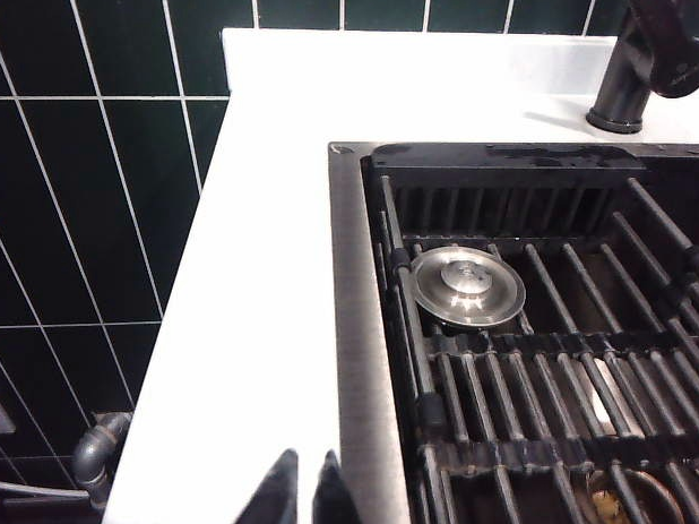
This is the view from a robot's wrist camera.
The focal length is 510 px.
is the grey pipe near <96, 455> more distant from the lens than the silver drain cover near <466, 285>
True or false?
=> True
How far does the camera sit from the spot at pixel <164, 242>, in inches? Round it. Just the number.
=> 24
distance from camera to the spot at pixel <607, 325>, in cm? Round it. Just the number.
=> 36
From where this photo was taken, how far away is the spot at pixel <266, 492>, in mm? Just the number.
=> 83
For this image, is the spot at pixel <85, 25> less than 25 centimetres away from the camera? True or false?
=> False
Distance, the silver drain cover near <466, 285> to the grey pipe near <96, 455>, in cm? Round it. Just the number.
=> 65
